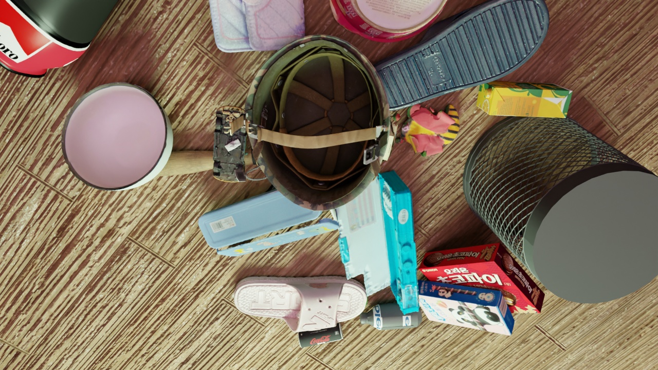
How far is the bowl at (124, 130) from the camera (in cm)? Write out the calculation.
Opposite edges: (61, 136), (172, 136)
Physical span ≈ 16.0 cm
Span in pixels = 172 − 61 = 111 px
Focal length ≈ 470 px
Depth = focal length × physical span / span in pixels = 470 × 16.0 / 111 = 67.7 cm
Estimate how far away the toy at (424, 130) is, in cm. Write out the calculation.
Opposite edges: (399, 129), (459, 129)
Physical span ≈ 9.2 cm
Span in pixels = 459 − 399 = 60 px
Depth = focal length × physical span / span in pixels = 470 × 9.2 / 60 = 72.1 cm
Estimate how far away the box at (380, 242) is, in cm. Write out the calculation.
Opposite edges: (392, 170), (403, 313)
Physical span ≈ 23.5 cm
Span in pixels = √((403 − 392)² + (313 − 170)²) = 143 px
Depth = focal length × physical span / span in pixels = 470 × 23.5 / 143 = 77.2 cm
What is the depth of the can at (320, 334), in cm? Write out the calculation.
Opposite edges: (299, 341), (341, 331)
Physical span ≈ 8.1 cm
Span in pixels = √((341 − 299)² + (341 − 331)²) = 43 px
Depth = focal length × physical span / span in pixels = 470 × 8.1 / 43 = 88.5 cm
